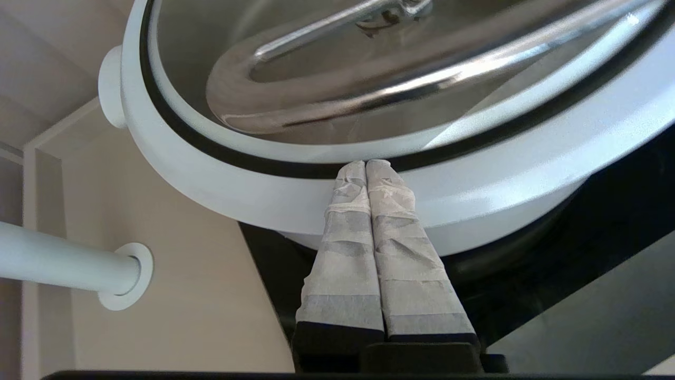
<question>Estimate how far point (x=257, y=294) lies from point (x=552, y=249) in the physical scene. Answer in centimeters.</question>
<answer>My estimate is 19.9 cm.</answer>
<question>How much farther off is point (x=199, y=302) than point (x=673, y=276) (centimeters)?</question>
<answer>Point (x=199, y=302) is 7.7 cm farther back.</answer>
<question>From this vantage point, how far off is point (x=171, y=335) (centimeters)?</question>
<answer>Close to 26.1 cm.</answer>
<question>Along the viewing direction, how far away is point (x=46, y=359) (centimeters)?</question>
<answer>Looks like 26.4 cm.</answer>
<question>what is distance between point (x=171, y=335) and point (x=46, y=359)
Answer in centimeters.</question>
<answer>Looks like 10.1 cm.</answer>
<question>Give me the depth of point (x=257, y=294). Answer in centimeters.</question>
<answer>It's about 25.1 cm away.</answer>
